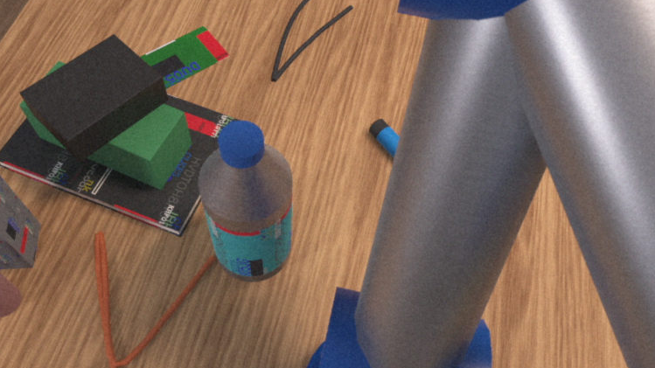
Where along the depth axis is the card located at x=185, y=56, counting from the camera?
Looks like 64.8 cm.
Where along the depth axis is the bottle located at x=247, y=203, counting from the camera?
Looks like 41.4 cm.
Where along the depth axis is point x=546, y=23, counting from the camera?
Looks like 19.9 cm.
